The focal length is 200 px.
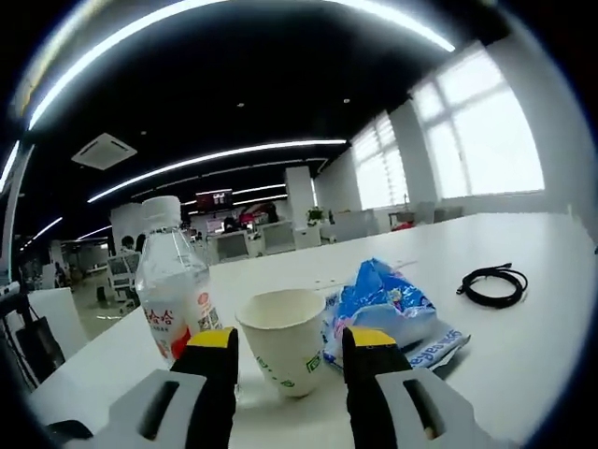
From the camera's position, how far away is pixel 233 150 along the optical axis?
3732mm

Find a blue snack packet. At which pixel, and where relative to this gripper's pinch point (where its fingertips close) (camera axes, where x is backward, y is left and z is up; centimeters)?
(378,303), offset (-2.8, -7.5, -0.6)

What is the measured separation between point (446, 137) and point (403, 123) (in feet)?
3.270

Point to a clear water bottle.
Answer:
(173, 290)

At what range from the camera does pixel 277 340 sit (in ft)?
0.378

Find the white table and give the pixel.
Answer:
[523, 346]

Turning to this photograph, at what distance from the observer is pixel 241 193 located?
18.983ft

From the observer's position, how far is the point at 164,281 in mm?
104

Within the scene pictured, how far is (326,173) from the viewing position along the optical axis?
21.700 ft

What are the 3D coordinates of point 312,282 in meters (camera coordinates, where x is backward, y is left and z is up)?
(-0.453, -0.042, -0.105)

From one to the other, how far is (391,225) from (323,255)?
8.745 ft

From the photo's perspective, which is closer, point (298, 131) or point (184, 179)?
point (298, 131)

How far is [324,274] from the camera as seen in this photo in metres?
0.504

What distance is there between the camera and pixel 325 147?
509.5 centimetres

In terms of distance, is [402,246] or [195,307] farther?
[402,246]

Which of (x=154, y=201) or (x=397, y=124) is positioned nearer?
(x=154, y=201)

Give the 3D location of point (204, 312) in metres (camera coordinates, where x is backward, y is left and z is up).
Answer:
(-0.118, 0.061, -0.051)

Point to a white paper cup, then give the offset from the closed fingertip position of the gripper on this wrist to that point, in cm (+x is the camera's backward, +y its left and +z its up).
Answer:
[281, 341], offset (0.9, 0.6, -1.7)

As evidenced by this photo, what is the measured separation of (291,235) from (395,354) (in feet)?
8.426

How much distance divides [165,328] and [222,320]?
0.754 ft

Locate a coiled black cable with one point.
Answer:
(492,284)

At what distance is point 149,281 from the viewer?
4.00 inches
